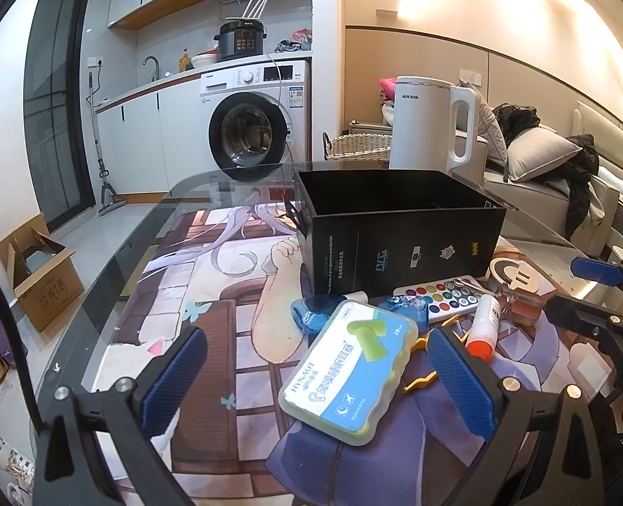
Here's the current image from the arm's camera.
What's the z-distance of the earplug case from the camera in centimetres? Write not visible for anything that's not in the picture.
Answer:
The depth is 12.5cm.
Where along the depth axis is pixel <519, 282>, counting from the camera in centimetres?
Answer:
About 18.3cm.
